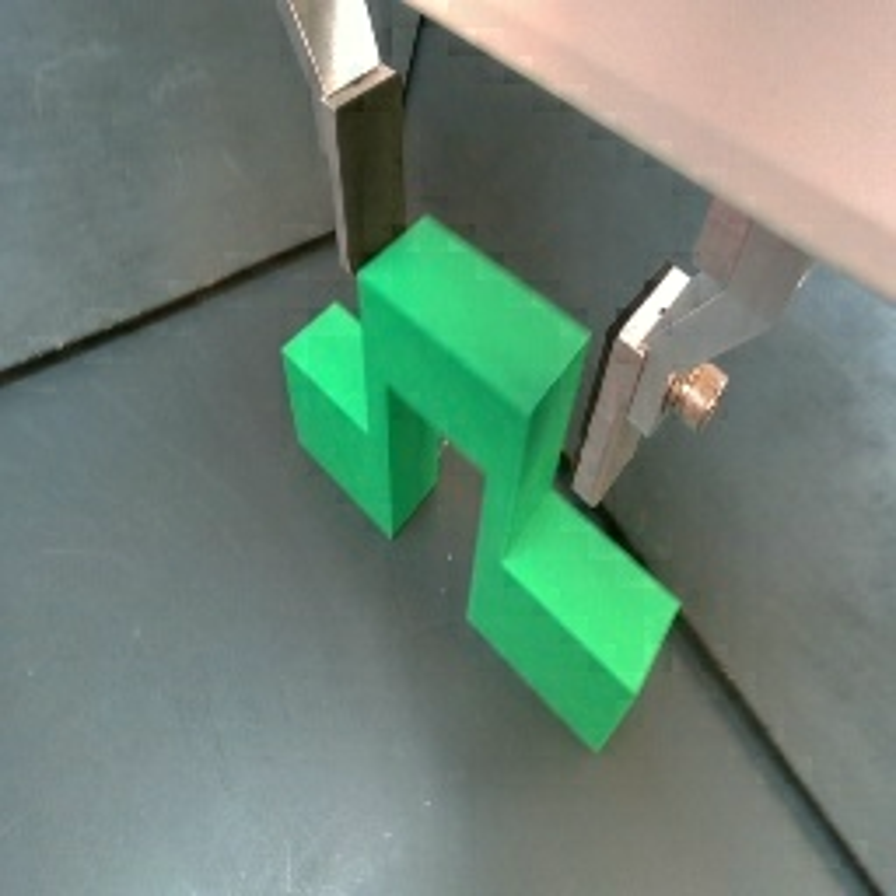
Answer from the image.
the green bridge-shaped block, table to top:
0.100 m
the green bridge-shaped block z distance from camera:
0.147 m
